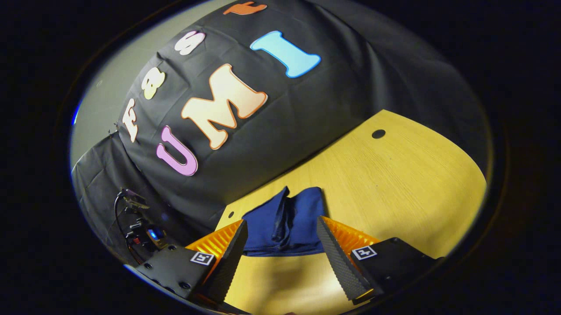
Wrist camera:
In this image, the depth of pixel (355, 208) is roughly 11.6 in.
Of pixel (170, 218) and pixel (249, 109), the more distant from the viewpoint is pixel (170, 218).
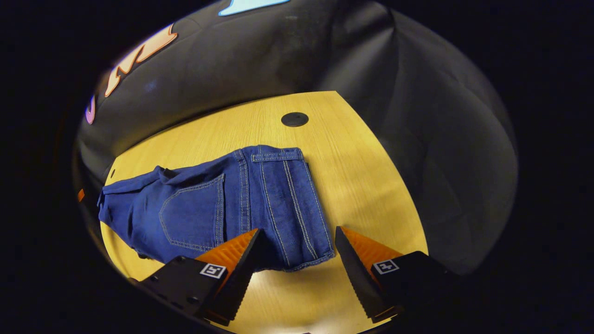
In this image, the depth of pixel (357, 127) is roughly 10.6 in.
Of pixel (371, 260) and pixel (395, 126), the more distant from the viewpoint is pixel (395, 126).
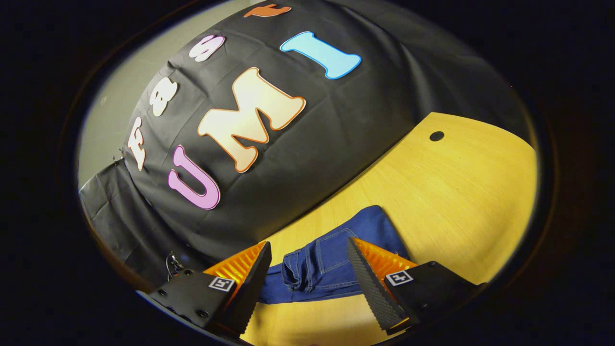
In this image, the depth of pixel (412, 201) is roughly 12.1 in.
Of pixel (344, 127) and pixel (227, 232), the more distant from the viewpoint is pixel (227, 232).
